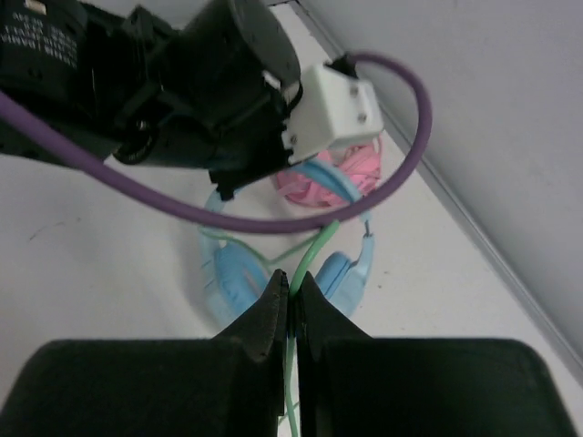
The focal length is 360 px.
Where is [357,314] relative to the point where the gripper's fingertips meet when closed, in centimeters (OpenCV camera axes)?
(9.2, 11.4, 37.7)

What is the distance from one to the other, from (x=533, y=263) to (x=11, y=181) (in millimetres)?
828

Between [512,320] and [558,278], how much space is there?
115 millimetres

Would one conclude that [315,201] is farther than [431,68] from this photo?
No

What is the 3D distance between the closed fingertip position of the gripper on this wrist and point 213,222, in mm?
59

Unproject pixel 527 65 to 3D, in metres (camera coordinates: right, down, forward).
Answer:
(0.336, -0.226, 0.513)

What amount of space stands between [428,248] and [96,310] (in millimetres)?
501

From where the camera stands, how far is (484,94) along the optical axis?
580 millimetres

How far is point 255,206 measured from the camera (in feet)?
1.787

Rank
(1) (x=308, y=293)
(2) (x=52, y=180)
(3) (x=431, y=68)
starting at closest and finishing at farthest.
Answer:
(1) (x=308, y=293), (2) (x=52, y=180), (3) (x=431, y=68)

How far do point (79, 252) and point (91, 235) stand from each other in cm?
2.6

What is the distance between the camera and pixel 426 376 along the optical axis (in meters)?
0.032

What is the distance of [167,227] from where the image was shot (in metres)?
0.496

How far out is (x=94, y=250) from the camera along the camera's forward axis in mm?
459

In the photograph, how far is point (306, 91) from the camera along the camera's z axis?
0.804 feet

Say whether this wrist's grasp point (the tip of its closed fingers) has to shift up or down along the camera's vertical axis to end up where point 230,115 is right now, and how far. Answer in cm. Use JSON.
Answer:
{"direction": "up", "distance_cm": 7.9}

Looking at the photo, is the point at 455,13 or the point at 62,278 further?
the point at 455,13

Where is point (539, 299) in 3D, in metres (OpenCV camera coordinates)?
(0.446, 0.145, 0.649)

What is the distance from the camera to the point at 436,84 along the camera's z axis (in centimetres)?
63.7

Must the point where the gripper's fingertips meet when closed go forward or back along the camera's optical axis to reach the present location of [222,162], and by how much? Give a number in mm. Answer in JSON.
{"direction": "forward", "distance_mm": 106}

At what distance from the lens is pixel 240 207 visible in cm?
53.7

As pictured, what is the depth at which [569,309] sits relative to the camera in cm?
62.2

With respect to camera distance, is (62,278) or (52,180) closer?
(62,278)

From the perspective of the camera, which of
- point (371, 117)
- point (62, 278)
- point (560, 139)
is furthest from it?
point (560, 139)

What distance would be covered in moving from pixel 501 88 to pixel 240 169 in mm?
481

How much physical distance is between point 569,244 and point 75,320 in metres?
0.729

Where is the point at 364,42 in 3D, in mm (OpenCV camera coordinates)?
(140, -362, 722)
